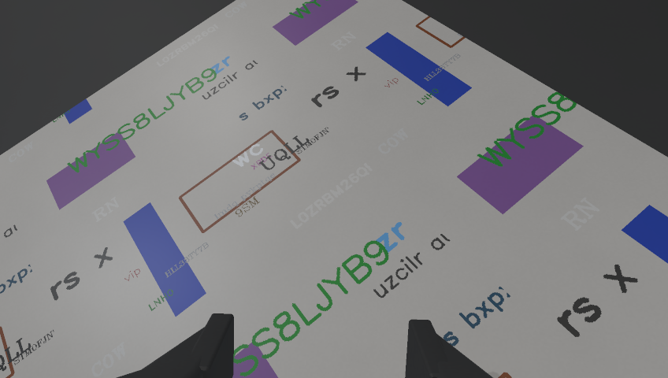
Seen from the camera, of pixel <186, 141> and pixel <104, 30> the further one is pixel <104, 30>.
The range from the camera to pixel <265, 5> is 227 mm.
From the lens, pixel <20, 106> is about 229 mm away.
